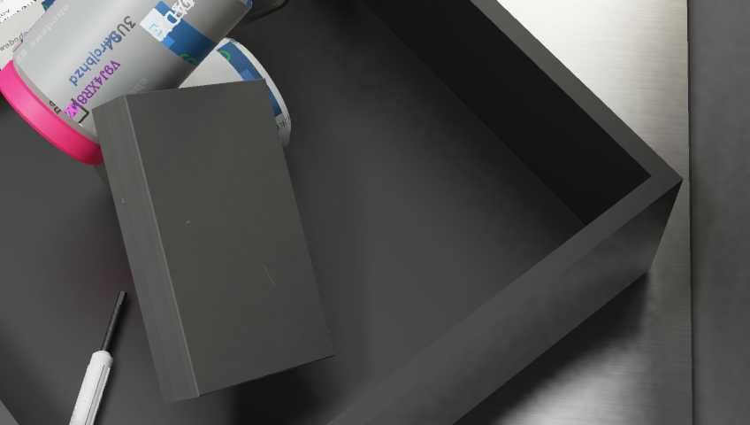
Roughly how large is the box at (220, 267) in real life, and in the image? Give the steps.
Physical span ≈ 17.3 cm
Edge pixels: (176, 88), (249, 380)
Span in the image = sqrt((249 - 176)^2 + (380 - 88)^2) = 301 px
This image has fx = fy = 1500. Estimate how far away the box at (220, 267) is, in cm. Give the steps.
Distance from the camera = focal length * physical span / span in the image = 1500 * 17.3 / 301 = 86.2 cm
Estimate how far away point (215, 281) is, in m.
0.858
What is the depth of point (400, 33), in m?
1.068
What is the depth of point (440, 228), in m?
1.002
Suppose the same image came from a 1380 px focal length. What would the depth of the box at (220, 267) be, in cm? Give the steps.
Distance from the camera = focal length * physical span / span in the image = 1380 * 17.3 / 301 = 79.3 cm
